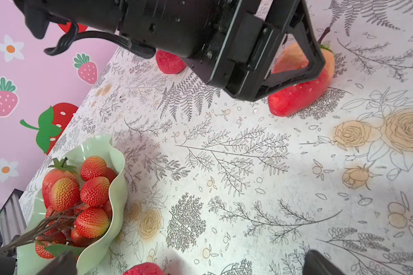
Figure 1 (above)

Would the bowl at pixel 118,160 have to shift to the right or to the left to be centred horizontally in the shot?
right
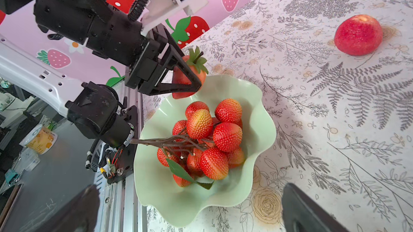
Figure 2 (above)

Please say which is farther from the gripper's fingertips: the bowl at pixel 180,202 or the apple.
apple
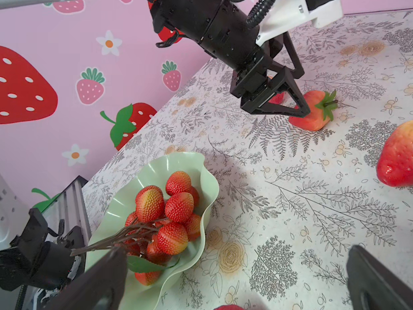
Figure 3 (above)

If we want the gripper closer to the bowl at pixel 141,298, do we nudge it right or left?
left
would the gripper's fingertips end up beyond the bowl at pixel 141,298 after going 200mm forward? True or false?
True
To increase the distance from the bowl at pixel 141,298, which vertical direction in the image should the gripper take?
up
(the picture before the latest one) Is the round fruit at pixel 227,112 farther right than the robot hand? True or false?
True
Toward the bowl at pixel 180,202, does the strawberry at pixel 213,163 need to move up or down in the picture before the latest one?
down
